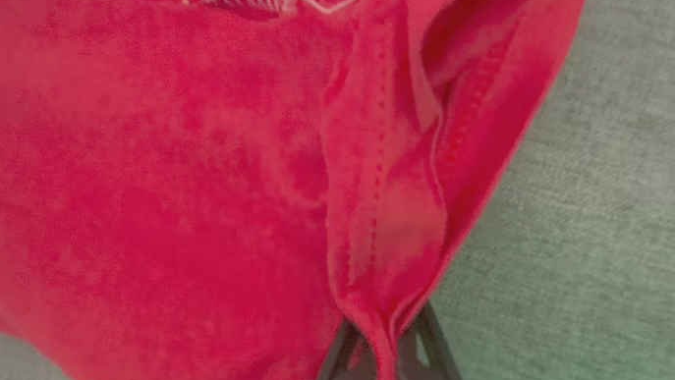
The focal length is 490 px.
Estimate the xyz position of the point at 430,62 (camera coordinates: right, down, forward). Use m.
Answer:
(0.020, -0.026, 0.104)

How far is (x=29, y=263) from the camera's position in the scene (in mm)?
131

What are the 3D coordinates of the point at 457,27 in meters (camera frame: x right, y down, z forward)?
(0.025, -0.034, 0.105)

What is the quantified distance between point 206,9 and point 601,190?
10.3 cm

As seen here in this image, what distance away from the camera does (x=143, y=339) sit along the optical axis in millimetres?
120

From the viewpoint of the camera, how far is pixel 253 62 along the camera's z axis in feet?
0.404

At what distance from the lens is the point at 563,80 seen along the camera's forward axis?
0.107 metres

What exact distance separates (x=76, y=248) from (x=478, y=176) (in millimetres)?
102

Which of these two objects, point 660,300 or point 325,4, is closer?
point 660,300

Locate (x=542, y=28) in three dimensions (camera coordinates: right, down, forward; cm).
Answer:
(4.4, -3.4, 10.5)

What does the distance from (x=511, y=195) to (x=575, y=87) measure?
27 millimetres

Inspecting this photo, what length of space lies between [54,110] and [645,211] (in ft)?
0.476

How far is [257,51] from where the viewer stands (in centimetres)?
12.3

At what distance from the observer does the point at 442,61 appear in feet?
0.347

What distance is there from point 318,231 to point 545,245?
5.1cm

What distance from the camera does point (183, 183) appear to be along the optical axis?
12.4 centimetres

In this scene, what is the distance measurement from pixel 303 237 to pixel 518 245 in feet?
0.159

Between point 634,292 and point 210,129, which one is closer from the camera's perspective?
point 634,292

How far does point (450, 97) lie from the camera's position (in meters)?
0.107

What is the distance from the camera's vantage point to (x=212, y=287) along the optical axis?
0.387 feet
